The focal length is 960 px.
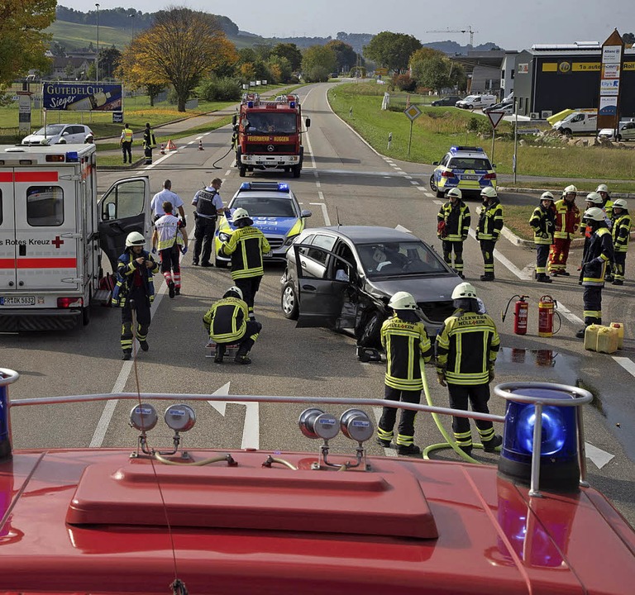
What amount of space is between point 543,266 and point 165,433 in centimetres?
1168

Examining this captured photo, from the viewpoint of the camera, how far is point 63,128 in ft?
142

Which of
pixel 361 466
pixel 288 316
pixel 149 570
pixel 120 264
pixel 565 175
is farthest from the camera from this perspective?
pixel 565 175

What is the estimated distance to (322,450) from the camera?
13.2 feet

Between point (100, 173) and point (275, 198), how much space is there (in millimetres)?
16899

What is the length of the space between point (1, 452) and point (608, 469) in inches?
265

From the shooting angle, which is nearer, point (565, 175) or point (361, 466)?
point (361, 466)

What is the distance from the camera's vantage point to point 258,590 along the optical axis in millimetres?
2828

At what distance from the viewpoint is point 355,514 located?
3082mm

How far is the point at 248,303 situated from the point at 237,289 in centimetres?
166

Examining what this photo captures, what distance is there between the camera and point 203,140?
2130 inches

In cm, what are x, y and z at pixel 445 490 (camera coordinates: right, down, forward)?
(49, 75, 369)

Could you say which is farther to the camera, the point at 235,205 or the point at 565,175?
the point at 565,175

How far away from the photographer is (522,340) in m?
14.4

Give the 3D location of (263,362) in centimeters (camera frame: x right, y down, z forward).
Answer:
(-72, 87, 1279)

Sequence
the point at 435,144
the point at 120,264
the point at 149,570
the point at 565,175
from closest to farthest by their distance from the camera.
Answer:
the point at 149,570 < the point at 120,264 < the point at 565,175 < the point at 435,144

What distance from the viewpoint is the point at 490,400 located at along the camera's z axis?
1133 cm

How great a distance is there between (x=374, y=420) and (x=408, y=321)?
155cm

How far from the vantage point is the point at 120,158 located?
132 ft

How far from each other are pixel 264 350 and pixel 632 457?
5.58 meters

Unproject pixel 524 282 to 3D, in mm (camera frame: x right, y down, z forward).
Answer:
(4145, -306, 19125)

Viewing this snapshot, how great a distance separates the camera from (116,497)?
10.3 feet
